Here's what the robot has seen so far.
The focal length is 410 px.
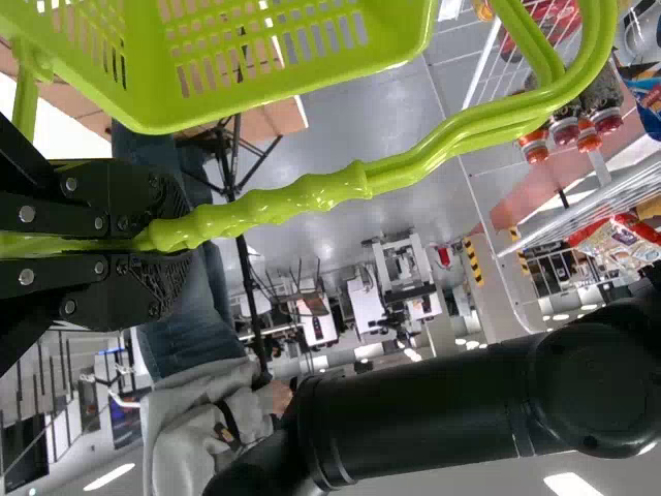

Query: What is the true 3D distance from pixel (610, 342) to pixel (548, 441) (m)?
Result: Approx. 0.071 metres
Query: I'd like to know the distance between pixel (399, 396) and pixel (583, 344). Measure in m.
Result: Approx. 0.120 metres
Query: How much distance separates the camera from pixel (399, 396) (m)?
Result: Approx. 0.278 metres
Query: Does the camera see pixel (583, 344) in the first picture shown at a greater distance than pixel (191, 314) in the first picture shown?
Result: No
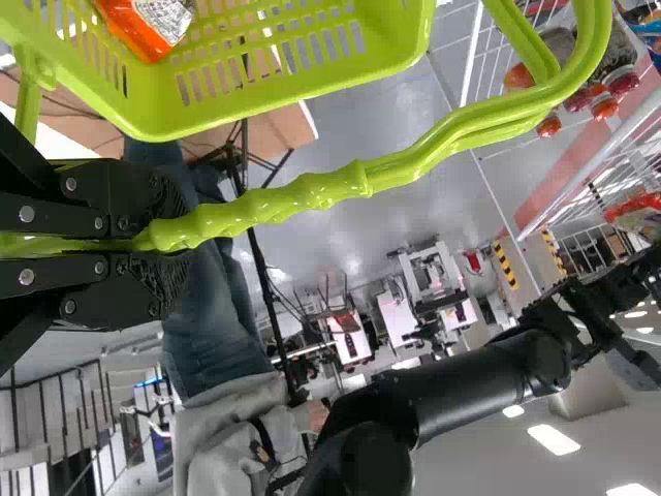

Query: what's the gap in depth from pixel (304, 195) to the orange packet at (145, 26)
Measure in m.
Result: Approx. 0.157 metres
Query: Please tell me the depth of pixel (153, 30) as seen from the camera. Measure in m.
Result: Approx. 0.358 metres
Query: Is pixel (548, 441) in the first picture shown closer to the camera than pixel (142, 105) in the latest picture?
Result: Yes
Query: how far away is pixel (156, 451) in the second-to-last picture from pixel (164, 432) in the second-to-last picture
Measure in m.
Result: Approx. 0.066 metres
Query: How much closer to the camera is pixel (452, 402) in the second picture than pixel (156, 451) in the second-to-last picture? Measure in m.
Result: 0.682 metres
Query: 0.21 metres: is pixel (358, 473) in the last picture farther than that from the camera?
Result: Yes
